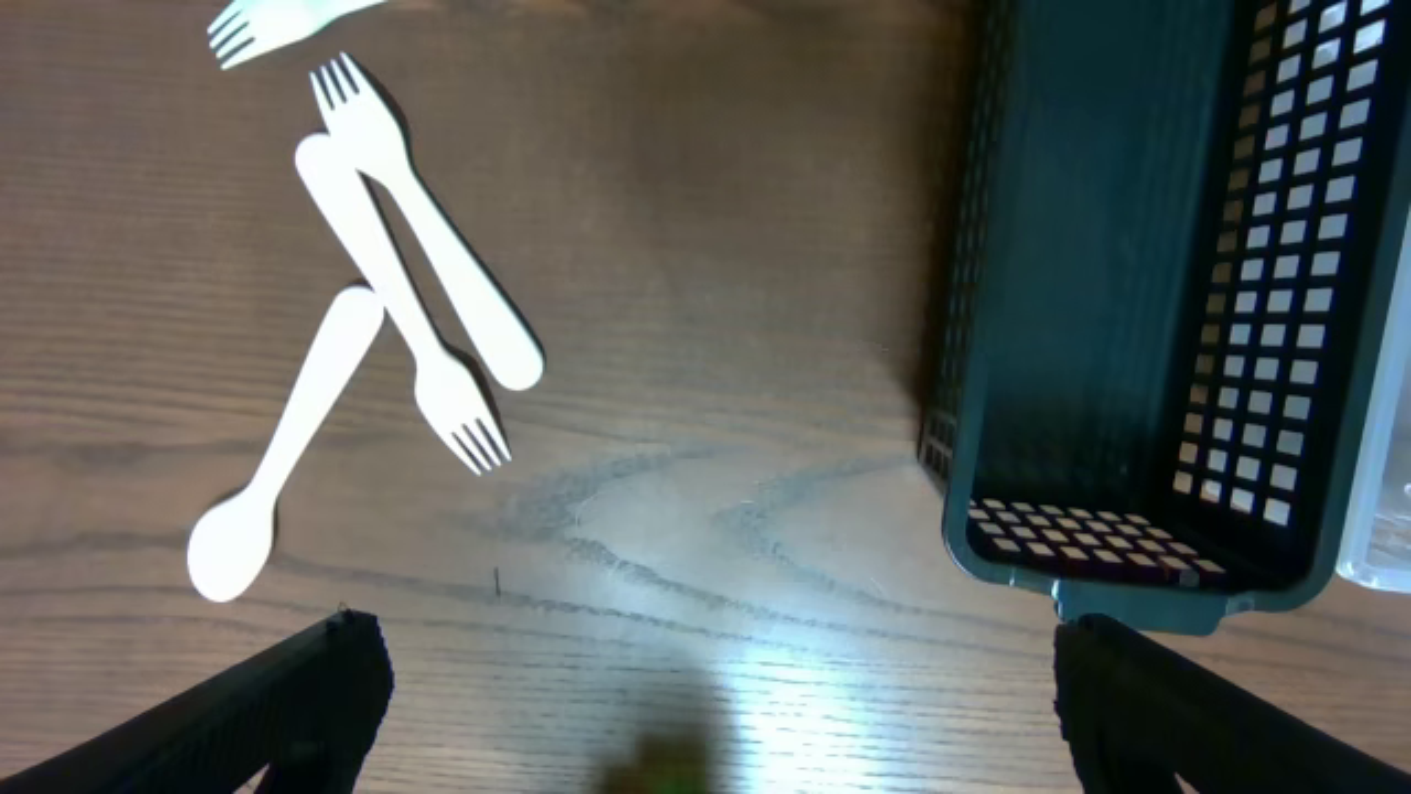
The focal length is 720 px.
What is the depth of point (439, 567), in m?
0.32
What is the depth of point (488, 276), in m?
0.31
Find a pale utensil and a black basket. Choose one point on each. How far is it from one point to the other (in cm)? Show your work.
Pale utensil: at (364, 129), depth ≈ 30.2 cm
Black basket: at (1187, 188), depth ≈ 30.1 cm
Difference across the image ≈ 35.0 cm
Depth difference = 30.2 - 30.1 = 0.1 cm
Straight-line distance = √(difference across the image² + depth difference²) = √(35.0² + 0.1²) = 35.0 cm
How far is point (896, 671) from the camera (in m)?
0.33
